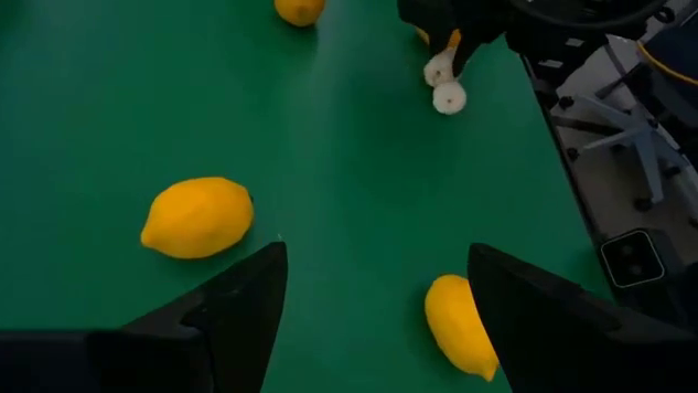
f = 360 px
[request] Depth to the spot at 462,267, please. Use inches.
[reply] Estimated at 11.8 in.
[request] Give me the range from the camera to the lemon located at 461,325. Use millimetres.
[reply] Maybe 228 mm.
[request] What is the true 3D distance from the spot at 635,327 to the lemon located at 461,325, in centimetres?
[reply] Roughly 18.1 cm.
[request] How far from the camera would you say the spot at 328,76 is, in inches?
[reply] Close to 14.7 in.
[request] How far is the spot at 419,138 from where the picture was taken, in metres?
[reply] Looks like 0.360 m.
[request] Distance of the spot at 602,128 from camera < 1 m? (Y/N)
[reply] N
